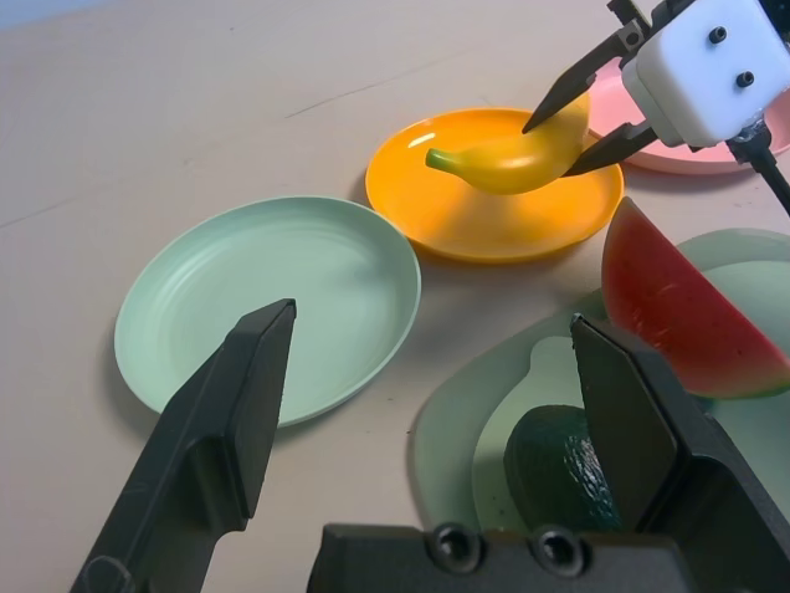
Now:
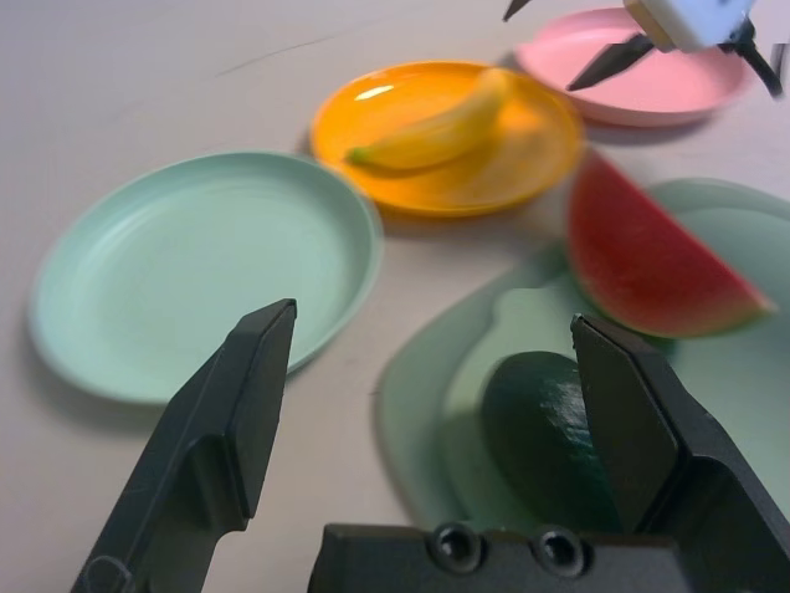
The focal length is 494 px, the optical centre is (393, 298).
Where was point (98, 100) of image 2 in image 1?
[176, 145]
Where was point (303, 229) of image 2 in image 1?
[352, 270]
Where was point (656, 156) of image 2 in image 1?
[703, 205]
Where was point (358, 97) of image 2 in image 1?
[411, 144]
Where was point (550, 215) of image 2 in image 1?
[591, 263]
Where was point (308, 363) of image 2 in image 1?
[354, 397]
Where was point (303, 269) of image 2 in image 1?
[350, 309]
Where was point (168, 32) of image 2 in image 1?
[240, 82]
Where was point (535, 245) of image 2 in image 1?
[574, 293]
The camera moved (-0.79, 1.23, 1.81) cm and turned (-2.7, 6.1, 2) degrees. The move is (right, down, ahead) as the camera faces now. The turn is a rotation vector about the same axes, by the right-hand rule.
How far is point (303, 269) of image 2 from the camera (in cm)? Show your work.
Same point in image 1: (350, 309)
Lens distortion: small
With the camera's turn undone = (350, 309) rotated by (2.7, -6.1, -2) degrees = (296, 288)
Disparity in y = 288 − 269 = 19 px
Pixels from centre = 288 − 298 = -10 px
Depth = (focal length × move down − pixels from centre × move ahead) / disparity = (494 × 1.23 − (-10) × 1.81) / 19 = (607.62 − (-18.1)) / 19 = 625.72 / 19 = 32.9 cm
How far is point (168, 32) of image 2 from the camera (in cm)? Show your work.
Same point in image 1: (240, 82)
Lens distortion: small
With the camera's turn undone = (240, 82) rotated by (2.7, -6.1, -2) degrees = (167, 51)
Disparity in y = 51 − 32 = 19 px
Pixels from centre = 51 − 298 = -247 px
Depth = (focal length × move down − pixels from centre × move ahead) / disparity = (494 × 1.23 − (-247) × 1.81) / 19 = (607.62 − (-447.07)) / 19 = 1054.69 / 19 = 55.5 cm
